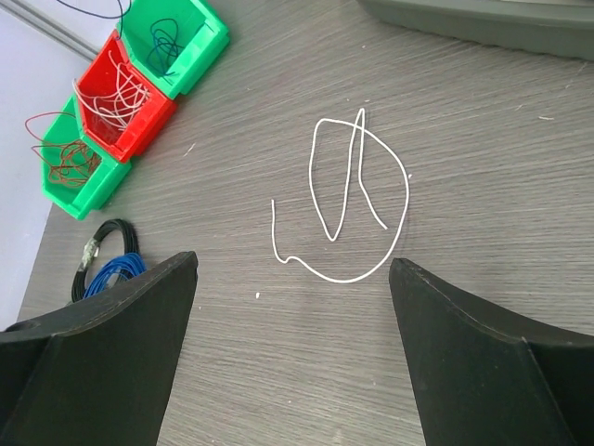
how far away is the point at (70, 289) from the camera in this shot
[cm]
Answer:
57.1 cm
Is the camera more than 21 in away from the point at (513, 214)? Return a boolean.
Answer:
false
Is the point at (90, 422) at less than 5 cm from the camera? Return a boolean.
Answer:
false
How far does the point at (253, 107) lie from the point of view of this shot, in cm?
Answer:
42.6 cm
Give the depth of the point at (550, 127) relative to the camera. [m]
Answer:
0.236 m
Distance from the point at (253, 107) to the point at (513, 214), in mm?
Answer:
301 mm
